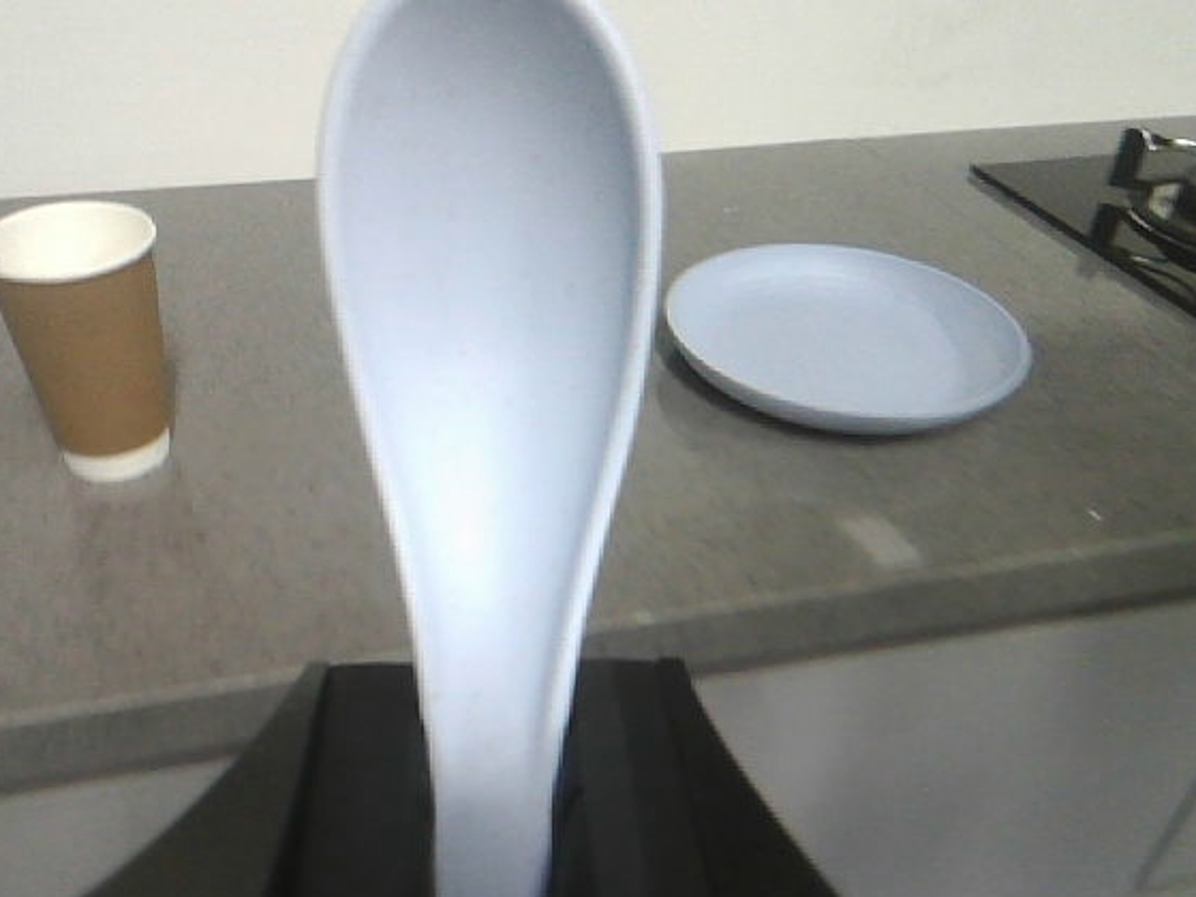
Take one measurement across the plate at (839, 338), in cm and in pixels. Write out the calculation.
True span ≈ 22.0 cm
Opposite edges: (669, 314), (1029, 365)
Apparent span = √((1029 − 669)² + (365 − 314)²) = 364 px
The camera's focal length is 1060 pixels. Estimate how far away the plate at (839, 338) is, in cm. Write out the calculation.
Depth = focal length × true span / apparent span = 1060 × 22.0 / 364 = 64.1 cm
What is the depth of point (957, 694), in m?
0.592
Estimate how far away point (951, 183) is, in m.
0.954
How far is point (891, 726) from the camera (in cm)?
59.2
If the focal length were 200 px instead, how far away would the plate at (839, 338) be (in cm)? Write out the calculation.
Depth = focal length × true span / apparent span = 200 × 22.0 / 364 = 12.1 cm
